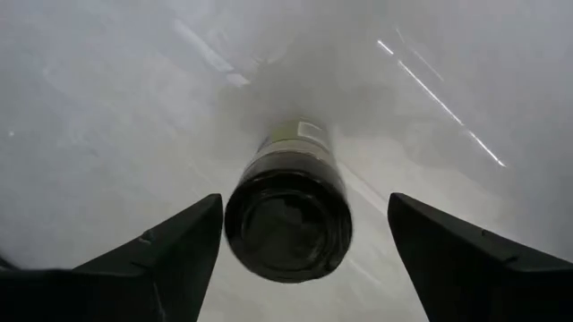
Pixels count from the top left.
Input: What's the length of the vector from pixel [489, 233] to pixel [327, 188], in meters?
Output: 0.045 m.
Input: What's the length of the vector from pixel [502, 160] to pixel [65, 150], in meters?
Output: 0.309 m.
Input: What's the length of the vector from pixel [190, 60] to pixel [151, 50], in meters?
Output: 0.026 m.
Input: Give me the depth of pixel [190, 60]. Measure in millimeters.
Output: 186 mm.
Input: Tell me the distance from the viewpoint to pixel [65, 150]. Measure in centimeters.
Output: 21.3 cm.
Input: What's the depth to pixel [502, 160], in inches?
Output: 7.5 in.
